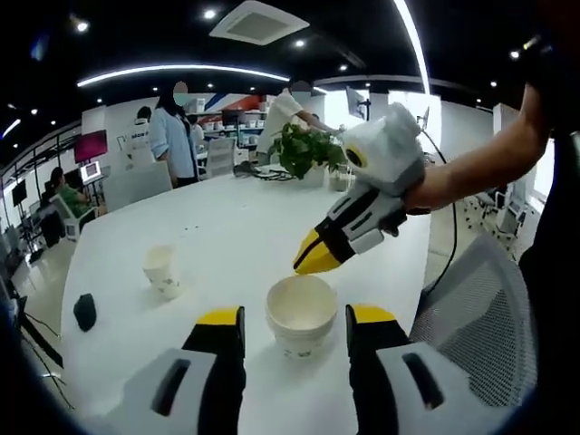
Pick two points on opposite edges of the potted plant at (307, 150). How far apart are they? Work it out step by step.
Physical size ≈ 25.4 cm
Endpoints: (287, 171), (326, 132)
Apparent size = √((326 − 287)² + (171 − 132)²) = 55 px
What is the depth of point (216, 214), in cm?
63.5
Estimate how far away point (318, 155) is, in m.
0.800
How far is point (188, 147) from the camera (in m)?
1.293
